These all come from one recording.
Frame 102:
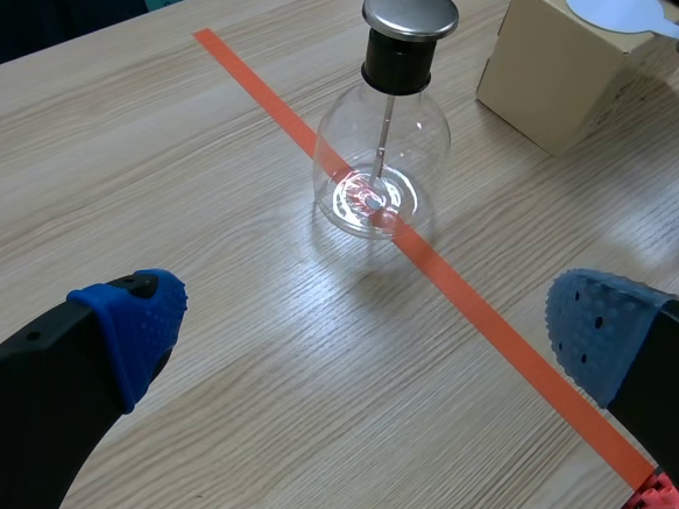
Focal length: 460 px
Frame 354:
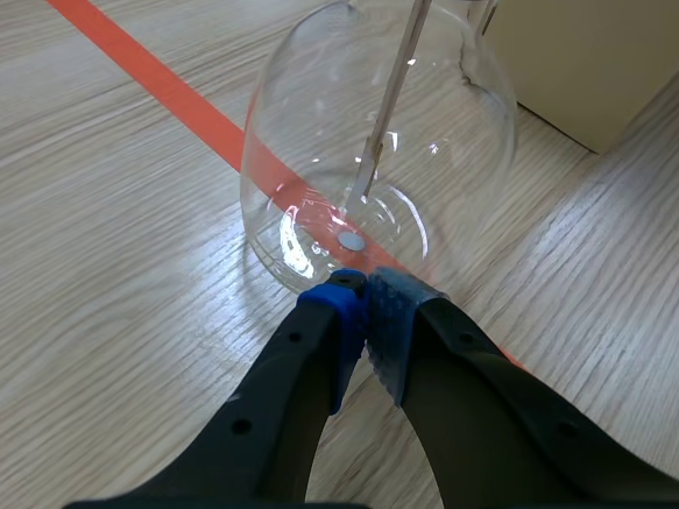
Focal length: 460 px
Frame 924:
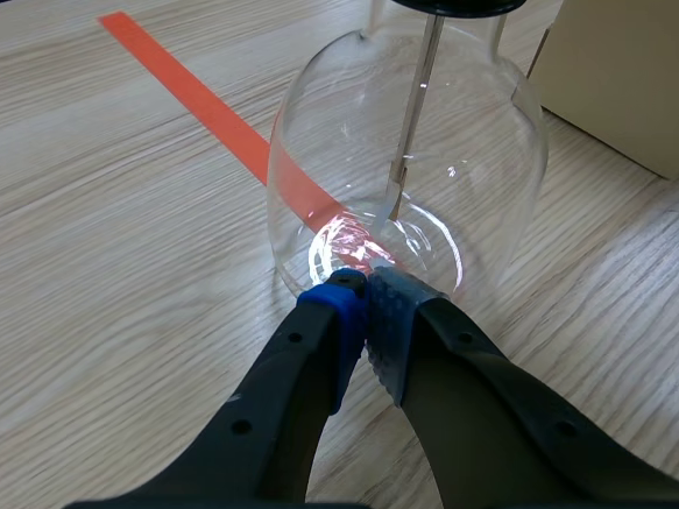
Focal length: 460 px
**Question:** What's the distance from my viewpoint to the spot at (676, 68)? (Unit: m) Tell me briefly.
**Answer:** Somewhere near 0.219m.

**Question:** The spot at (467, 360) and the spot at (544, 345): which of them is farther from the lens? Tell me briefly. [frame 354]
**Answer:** It would be the spot at (544, 345).

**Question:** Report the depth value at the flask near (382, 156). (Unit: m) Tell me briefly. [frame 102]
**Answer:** About 0.286m from the camera.

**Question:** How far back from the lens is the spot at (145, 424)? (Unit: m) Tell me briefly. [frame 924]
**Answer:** 0.156m, roughly.

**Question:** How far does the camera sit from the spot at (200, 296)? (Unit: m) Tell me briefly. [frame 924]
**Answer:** 0.189m from the camera.

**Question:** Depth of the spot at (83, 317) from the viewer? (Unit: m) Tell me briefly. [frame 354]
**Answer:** Maybe 0.166m.

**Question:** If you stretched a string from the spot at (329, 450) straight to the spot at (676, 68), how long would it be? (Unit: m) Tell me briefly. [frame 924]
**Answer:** 0.233m

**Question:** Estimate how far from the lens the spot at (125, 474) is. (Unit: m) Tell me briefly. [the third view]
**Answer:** 0.146m.

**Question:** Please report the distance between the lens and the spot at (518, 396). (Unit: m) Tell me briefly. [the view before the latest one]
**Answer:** It's roughly 0.080m from the lens.

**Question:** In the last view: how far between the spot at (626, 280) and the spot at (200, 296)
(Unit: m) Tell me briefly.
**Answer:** My estimate is 0.186m.

